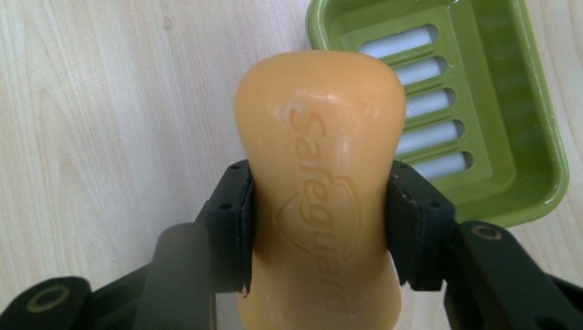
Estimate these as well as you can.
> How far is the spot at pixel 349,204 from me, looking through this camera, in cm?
About 7.0 cm.
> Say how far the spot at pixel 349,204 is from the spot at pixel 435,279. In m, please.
About 0.027 m.
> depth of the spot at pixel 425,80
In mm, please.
About 157 mm.
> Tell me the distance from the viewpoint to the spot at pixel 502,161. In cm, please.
About 14.9 cm.
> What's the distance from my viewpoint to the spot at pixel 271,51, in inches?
About 6.6 in.
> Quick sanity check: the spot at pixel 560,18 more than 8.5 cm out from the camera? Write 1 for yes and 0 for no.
1
